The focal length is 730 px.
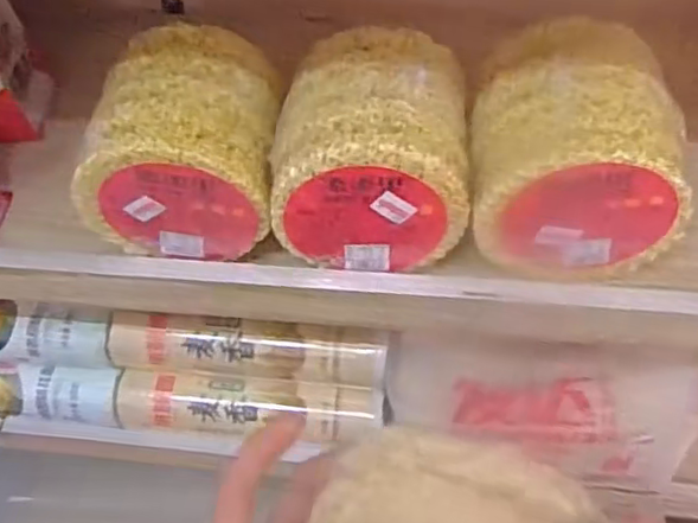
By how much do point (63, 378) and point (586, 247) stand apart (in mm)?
480

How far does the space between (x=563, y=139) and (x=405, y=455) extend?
7.58 inches

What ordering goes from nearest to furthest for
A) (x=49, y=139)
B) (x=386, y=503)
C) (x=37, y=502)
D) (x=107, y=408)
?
(x=386, y=503) < (x=49, y=139) < (x=107, y=408) < (x=37, y=502)

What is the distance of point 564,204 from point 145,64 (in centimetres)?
25.6

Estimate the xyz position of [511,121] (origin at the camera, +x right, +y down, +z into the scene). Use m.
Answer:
(0.091, -0.078, 0.407)

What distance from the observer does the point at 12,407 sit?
2.194ft

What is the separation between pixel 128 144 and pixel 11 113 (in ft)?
0.679

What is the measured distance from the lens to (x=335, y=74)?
42.1cm

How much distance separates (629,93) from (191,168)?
0.240m

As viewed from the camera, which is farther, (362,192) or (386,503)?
(362,192)

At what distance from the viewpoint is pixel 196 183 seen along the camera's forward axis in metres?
0.405

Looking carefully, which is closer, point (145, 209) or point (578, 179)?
point (578, 179)

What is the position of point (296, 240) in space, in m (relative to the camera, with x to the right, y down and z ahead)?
(-0.032, -0.013, 0.440)

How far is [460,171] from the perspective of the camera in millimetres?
408

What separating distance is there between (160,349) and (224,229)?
22.4 centimetres

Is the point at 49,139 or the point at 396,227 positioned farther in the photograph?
the point at 49,139

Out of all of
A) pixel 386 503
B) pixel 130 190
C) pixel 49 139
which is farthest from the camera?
pixel 49 139

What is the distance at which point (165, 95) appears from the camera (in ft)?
1.348

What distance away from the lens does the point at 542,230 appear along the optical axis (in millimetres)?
410

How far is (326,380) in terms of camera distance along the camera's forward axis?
630 mm

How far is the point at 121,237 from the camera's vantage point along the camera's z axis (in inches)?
17.76

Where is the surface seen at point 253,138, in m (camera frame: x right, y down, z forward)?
(-0.057, -0.073, 0.430)

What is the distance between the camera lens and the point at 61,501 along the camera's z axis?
92.0cm
